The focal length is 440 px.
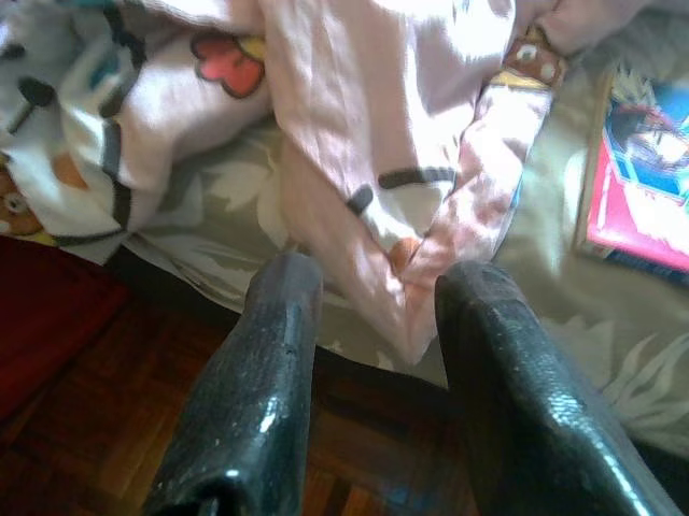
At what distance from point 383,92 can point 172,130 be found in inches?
4.81

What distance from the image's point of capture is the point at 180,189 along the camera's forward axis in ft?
0.97

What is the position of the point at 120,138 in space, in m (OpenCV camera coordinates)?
(-0.131, -0.070, 0.252)

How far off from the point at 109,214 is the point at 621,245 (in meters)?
0.31

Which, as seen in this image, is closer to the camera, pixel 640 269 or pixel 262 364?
pixel 262 364

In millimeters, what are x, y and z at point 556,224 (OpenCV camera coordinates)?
(127, -21, 267)

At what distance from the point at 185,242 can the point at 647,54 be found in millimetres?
387

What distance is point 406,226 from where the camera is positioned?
0.26m

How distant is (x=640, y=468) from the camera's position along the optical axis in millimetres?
53

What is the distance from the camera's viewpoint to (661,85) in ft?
1.00

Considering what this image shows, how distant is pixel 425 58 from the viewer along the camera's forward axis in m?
0.25

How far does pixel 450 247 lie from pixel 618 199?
0.11 m

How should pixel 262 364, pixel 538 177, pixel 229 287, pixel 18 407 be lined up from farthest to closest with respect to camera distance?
1. pixel 18 407
2. pixel 229 287
3. pixel 538 177
4. pixel 262 364

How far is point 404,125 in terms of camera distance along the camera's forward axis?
0.25 metres

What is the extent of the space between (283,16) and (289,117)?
0.179ft

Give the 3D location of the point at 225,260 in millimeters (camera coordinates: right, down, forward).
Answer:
(-94, 2, 339)

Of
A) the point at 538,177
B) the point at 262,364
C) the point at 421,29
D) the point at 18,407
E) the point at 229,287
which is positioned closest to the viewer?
the point at 262,364

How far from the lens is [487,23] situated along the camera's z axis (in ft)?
0.89

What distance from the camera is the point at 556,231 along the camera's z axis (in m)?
0.27

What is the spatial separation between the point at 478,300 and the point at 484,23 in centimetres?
25.6

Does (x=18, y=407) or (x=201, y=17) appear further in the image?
(x=18, y=407)

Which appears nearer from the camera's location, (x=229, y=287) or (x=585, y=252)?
(x=585, y=252)

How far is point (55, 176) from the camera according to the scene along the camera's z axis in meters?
0.26
